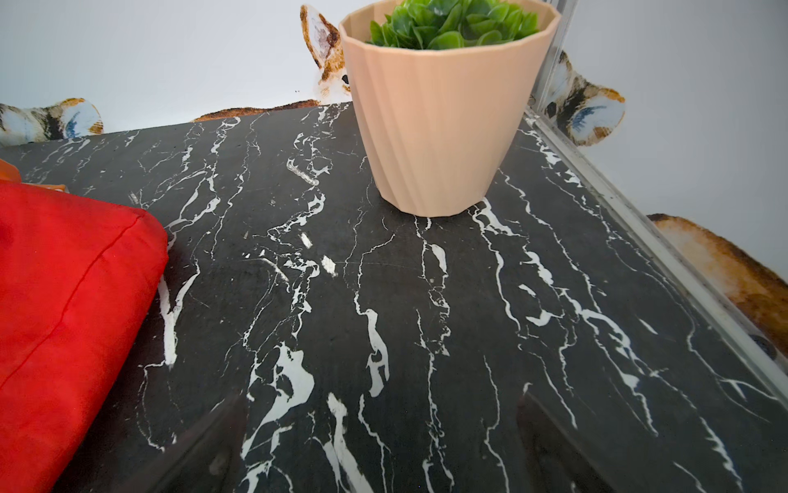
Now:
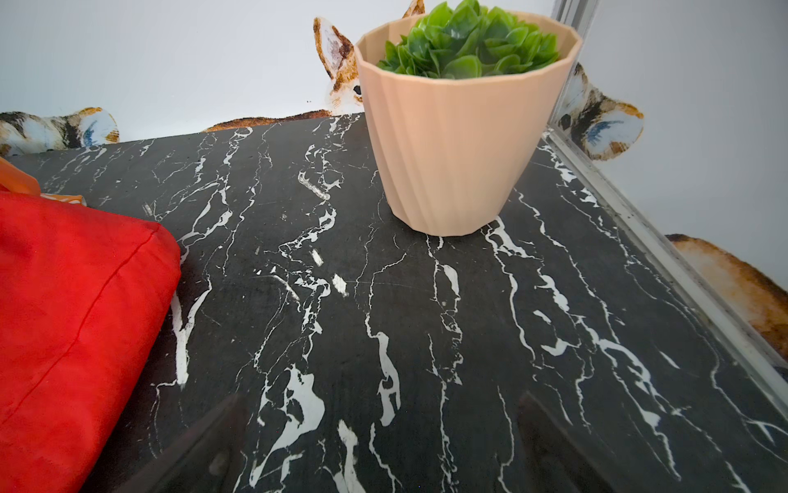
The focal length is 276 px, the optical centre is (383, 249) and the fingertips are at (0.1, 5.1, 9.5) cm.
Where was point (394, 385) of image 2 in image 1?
[383, 358]
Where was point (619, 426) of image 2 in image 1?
[600, 388]
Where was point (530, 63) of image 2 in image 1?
[511, 39]
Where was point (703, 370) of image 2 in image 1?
[679, 335]
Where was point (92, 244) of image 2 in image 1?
[75, 228]
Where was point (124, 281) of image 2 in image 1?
[109, 264]
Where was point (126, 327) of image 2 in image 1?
[112, 309]
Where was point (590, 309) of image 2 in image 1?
[573, 281]
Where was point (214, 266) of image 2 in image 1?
[202, 251]
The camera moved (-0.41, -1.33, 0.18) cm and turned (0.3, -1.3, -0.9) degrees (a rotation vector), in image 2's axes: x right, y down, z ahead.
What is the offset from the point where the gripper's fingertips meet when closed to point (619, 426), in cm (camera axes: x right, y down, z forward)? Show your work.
In image 1: (600, 388)
Lens distortion: small, but non-square pixels can throw off triangulation
Depth by eye ≈ 14.5 cm
Right of the camera ≈ 12.5 cm
Down from the camera ≈ 8.7 cm
From the fingertips = (right, down, depth) - fingertips = (12.5, 8.7, 14.5) - (0.1, 5.1, 9.5) = (12.4, 3.6, 5.0) cm
Between the fingers? no
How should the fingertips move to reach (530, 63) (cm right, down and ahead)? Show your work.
In image 1: (511, 39)
Lens distortion: small, but non-square pixels can throw off triangulation
Depth by eye ≈ 16.6 cm
Right of the camera ≈ 8.9 cm
Down from the camera ≈ -10.5 cm
From the fingertips = (right, down, depth) - fingertips = (8.9, -10.5, 16.6) - (0.1, 5.1, 9.5) = (8.8, -15.6, 7.1) cm
Between the fingers? no
